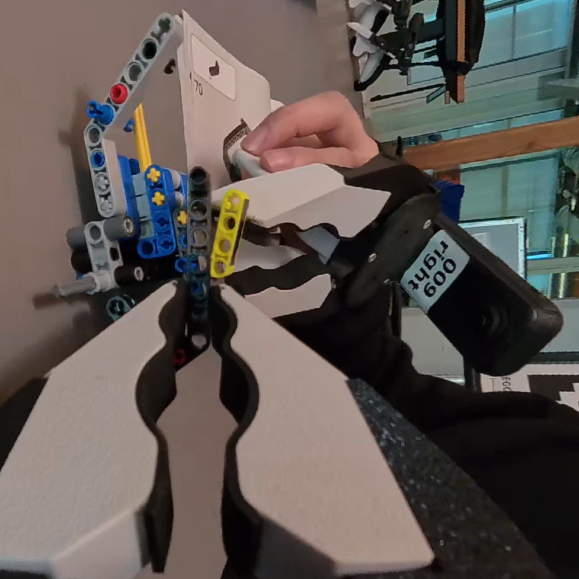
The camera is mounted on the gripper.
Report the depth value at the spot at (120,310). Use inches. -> 6.3 inches
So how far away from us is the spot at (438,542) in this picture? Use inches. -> 2.7 inches
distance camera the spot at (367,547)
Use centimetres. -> 6.6 centimetres
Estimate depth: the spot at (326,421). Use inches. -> 3.5 inches
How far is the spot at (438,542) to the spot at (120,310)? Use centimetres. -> 12.5 centimetres
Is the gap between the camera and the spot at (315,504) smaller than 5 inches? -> yes
